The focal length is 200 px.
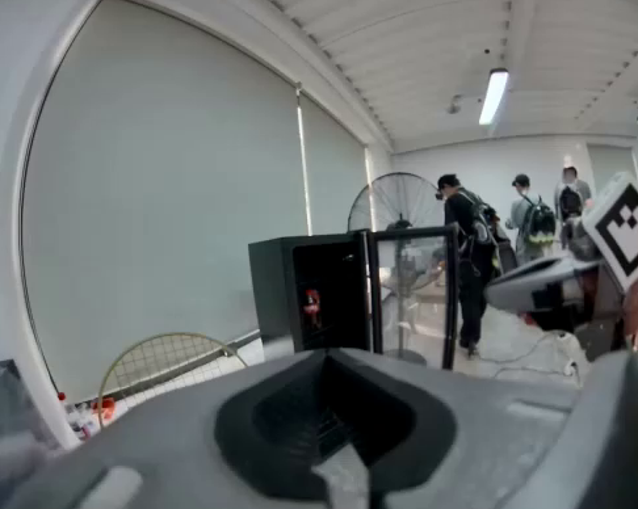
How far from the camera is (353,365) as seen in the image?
86 mm

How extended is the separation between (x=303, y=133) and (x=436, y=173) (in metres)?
2.971

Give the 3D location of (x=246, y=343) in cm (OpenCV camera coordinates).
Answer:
(-44.0, 53.9, 110.7)

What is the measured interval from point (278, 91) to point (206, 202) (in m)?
1.269

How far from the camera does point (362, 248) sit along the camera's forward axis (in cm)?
79.6

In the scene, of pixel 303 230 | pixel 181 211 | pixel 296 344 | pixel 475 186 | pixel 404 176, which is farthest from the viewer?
pixel 475 186

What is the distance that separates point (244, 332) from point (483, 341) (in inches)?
79.04

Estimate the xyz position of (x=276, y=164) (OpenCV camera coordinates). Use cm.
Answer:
(-32.1, -68.1, 140.3)

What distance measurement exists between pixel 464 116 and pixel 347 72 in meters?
2.172

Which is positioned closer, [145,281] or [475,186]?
[145,281]

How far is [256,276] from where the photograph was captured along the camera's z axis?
0.803 meters

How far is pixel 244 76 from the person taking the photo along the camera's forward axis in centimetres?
112.9

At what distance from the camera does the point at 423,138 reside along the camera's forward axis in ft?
10.926

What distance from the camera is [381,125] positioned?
297.8cm

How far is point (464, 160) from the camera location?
3.021 m

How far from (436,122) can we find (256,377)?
13.507 feet

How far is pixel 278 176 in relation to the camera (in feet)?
4.674

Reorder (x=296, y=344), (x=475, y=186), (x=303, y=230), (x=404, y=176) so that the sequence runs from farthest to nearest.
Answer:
(x=475, y=186), (x=303, y=230), (x=404, y=176), (x=296, y=344)

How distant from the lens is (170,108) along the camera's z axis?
0.752 meters

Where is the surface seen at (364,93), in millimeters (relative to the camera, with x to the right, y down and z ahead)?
(611, -2152, 2190)

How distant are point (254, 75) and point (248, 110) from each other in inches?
15.26

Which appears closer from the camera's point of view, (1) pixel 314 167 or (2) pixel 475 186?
(1) pixel 314 167

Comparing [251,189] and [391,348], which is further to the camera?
[251,189]
